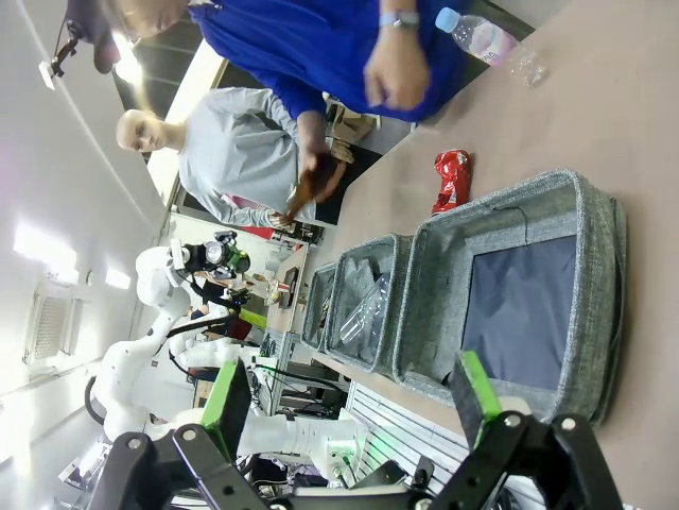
### Give me the range from the camera to the crushed shiny red can seen at (454, 179).
579 millimetres.

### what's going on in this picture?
it's a sideways view of a lab where a gripper faces a table with grey fabric bins, a crushed red can and a plastic bottle, while people stand by the table and white robot arms sit in the background.

### Measure how far the surface at (524, 273) and the crushed shiny red can seen at (454, 179) are from each other.
227 millimetres.

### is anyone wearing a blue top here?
yes, one person is

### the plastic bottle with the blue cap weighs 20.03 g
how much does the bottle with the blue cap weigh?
the bottle weighs 20.03 g.

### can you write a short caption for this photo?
a robot gripper's view of a workbench lined with fabric bins, with people standing alongside.

### Is the surface at (193, 187) nearer to the camera than the surface at (92, 247), or the other way round?
The surface at (193, 187).

